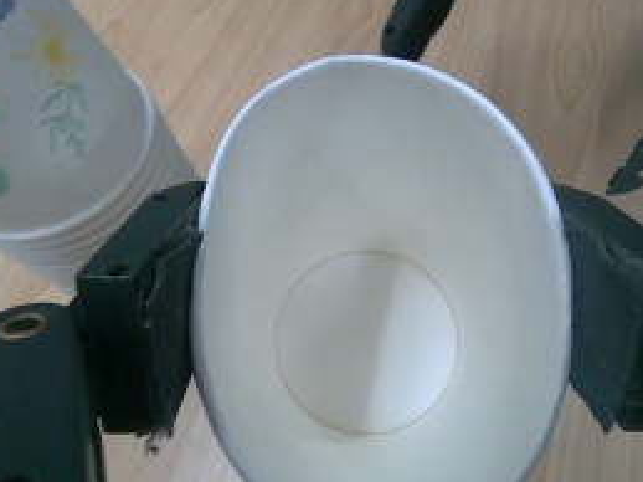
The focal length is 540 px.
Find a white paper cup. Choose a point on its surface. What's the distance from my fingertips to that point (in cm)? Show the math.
Where the fingertips would meet: at (385, 238), depth ≈ 11.2 cm
White paper cup: at (383, 304), depth ≈ 11.7 cm
Ahead = object depth − fingertip depth = 11.7 − 11.2 = 0.5 cm
Right of the fingertips ≈ 0.0 cm
Down from the fingertips ≈ 1.4 cm
Distance = √(ahead² + right² + down²) = √(0.5² + 0.0² + 1.4²) = 1.5 cm
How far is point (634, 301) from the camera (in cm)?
7.0
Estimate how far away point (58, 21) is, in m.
0.134
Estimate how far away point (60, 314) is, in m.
0.069
